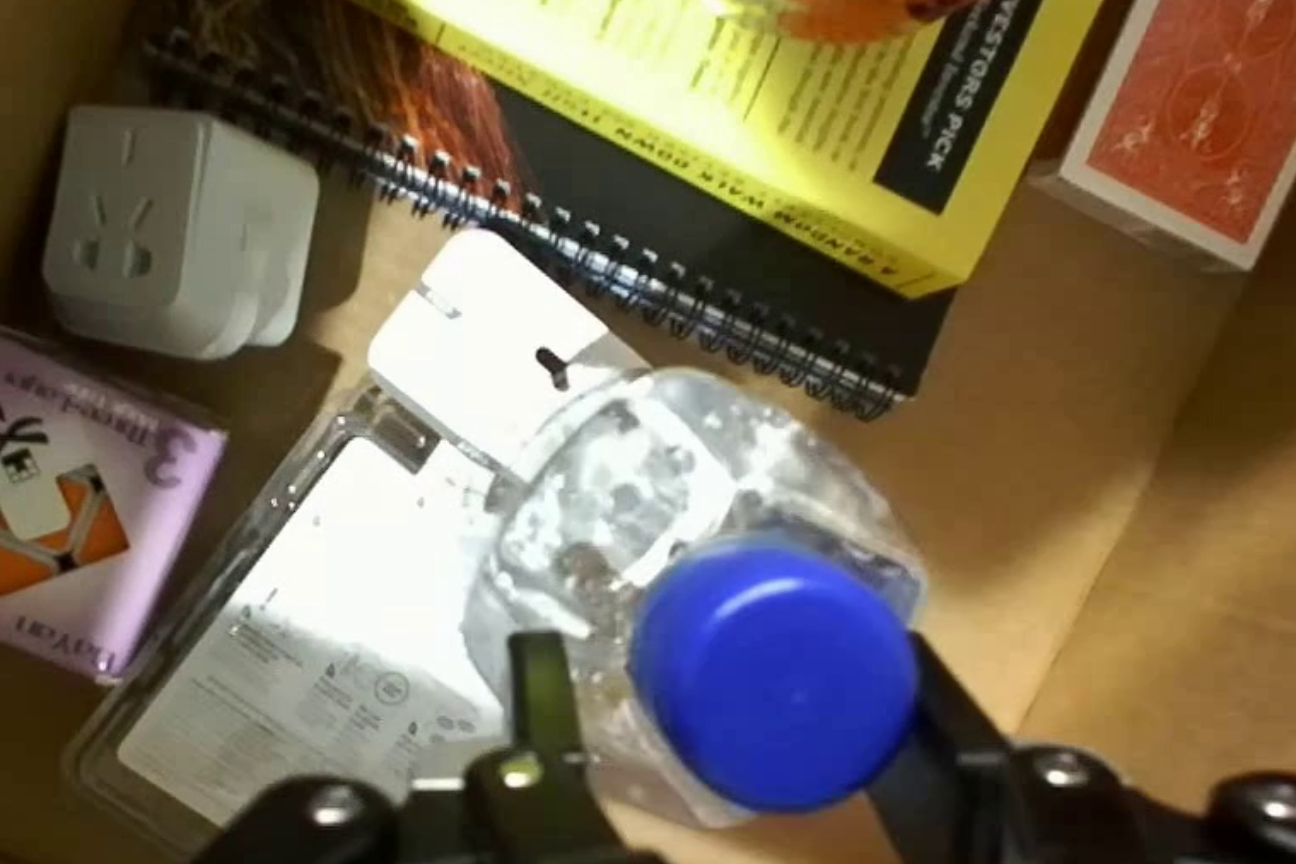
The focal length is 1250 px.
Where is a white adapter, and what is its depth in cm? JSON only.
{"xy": [183, 214], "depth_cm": 26.0}
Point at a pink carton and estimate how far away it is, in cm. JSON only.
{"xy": [46, 467], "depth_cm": 26.1}
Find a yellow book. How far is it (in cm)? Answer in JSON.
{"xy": [858, 142], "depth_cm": 28.8}
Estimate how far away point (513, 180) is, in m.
0.30
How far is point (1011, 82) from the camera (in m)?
0.29
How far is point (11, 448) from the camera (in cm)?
25.9
